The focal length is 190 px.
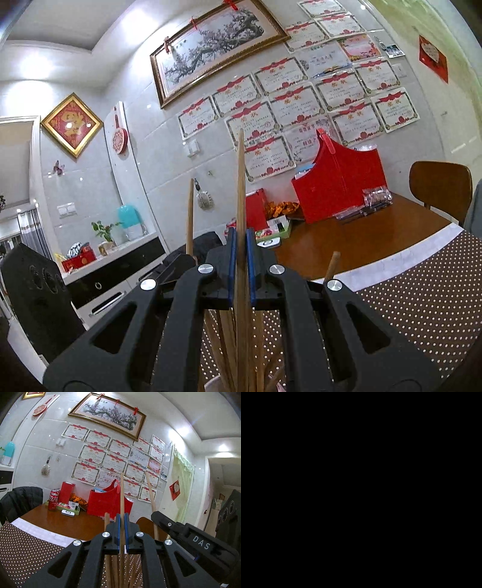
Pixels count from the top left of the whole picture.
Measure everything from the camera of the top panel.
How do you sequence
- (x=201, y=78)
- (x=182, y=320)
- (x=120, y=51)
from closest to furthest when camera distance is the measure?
1. (x=182, y=320)
2. (x=201, y=78)
3. (x=120, y=51)

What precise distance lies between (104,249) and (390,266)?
135.8 centimetres

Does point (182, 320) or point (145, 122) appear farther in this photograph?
point (145, 122)

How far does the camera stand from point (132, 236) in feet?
4.05

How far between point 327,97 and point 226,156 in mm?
647

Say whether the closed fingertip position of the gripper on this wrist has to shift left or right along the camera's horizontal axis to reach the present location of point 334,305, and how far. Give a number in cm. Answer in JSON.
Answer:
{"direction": "right", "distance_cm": 3.4}

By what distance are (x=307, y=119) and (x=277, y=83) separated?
0.26 meters

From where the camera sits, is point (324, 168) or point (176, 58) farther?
point (176, 58)

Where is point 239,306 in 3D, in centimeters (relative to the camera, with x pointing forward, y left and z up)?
(9.7, 0.1, -7.4)

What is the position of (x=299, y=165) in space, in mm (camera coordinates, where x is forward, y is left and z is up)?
(931, -296, 103)

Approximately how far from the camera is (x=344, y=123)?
31.97 inches

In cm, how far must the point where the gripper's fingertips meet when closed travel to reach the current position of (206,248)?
75.9

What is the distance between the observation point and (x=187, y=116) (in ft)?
3.62

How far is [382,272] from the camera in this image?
0.27 m

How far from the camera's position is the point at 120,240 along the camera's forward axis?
114.9 cm

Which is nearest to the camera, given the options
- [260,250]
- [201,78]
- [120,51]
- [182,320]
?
[182,320]

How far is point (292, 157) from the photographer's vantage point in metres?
0.94

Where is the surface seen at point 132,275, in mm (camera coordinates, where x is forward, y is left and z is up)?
(971, 724, -592)

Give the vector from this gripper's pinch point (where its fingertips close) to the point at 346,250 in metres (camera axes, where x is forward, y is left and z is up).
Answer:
(0.300, -0.287, -0.142)

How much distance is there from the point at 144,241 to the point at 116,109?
1173 millimetres

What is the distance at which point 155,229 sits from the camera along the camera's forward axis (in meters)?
1.32

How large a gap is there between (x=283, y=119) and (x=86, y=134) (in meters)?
1.65

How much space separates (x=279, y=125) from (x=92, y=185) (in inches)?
58.97

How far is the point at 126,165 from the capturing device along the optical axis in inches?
52.69

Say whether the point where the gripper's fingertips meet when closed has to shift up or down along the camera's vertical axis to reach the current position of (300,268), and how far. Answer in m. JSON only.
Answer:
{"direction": "down", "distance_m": 0.189}

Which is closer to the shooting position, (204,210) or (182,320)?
(182,320)

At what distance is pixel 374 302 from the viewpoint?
8.41 inches
